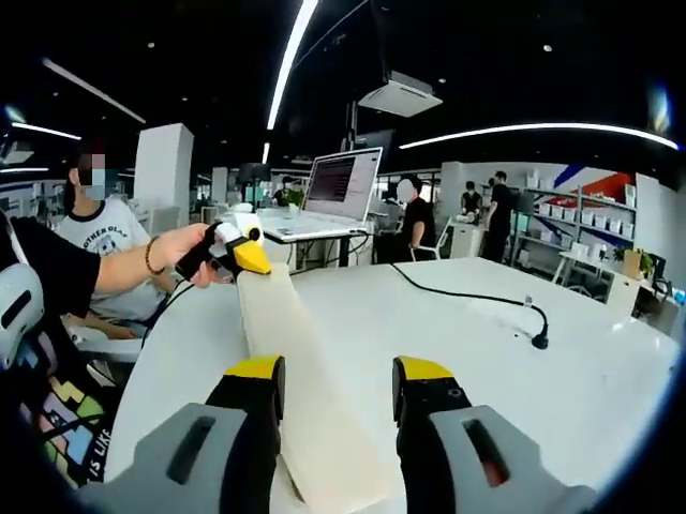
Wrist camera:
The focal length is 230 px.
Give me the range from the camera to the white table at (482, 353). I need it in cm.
26.5
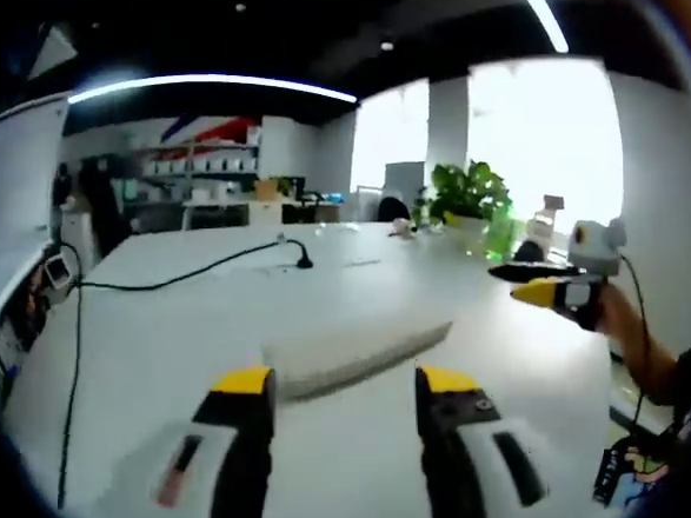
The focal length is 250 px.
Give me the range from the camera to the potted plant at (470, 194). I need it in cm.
83.0
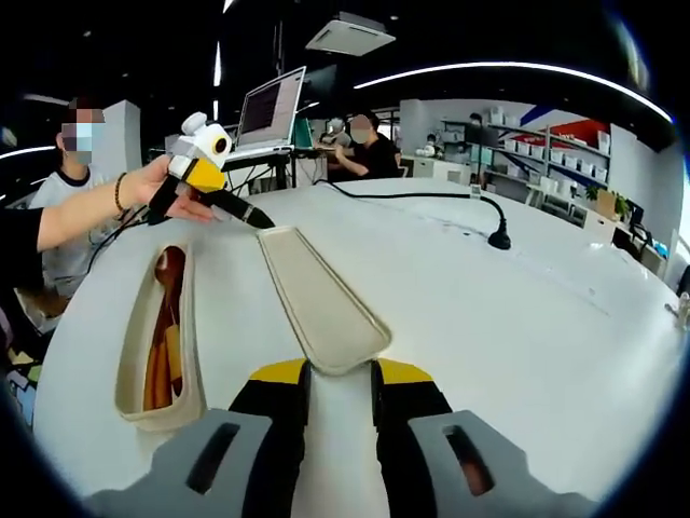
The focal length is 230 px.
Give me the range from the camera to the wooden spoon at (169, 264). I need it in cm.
17.7
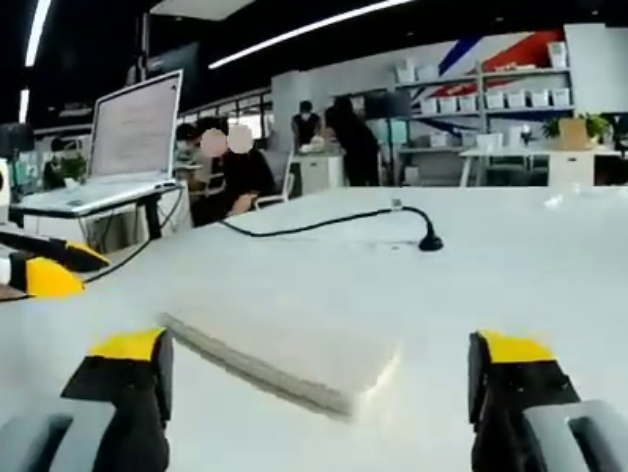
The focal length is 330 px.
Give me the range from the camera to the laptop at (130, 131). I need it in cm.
67.4
